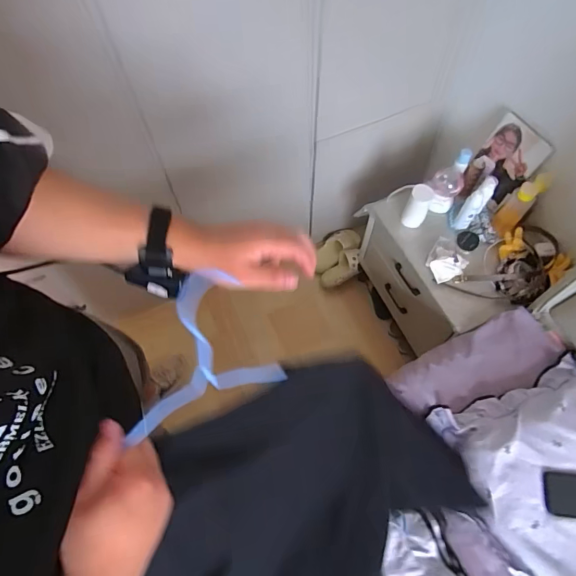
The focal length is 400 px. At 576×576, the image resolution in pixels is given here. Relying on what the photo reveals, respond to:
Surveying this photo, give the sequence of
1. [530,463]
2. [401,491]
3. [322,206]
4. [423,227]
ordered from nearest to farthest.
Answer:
[401,491] → [530,463] → [423,227] → [322,206]

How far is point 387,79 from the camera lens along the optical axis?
111.6 centimetres

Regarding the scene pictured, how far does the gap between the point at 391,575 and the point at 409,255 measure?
30.20 inches

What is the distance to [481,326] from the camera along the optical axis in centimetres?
106.2

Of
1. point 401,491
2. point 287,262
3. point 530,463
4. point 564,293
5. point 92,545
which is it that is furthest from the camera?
point 564,293

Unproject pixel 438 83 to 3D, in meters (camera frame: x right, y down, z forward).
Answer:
(0.423, -0.573, 1.131)

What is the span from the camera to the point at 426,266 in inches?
45.65

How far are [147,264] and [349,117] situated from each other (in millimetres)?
947

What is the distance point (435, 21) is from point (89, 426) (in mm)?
1089

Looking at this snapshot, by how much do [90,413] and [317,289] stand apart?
4.263 feet

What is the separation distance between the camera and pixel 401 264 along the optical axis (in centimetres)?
126.2

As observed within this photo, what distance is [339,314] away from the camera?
64.13 inches

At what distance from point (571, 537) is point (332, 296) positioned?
1.033 metres

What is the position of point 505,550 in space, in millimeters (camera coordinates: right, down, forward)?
(435, 524, 805)

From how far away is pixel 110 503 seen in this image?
0.320 meters

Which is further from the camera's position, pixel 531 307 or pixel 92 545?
pixel 531 307

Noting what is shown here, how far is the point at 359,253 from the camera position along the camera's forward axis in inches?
61.72

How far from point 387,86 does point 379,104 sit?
58mm

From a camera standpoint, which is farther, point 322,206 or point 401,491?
point 322,206

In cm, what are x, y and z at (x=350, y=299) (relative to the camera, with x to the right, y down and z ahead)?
(25.0, 4.5, 160.7)

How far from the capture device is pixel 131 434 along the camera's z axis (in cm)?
36.0

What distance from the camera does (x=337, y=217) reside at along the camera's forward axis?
1.603 meters
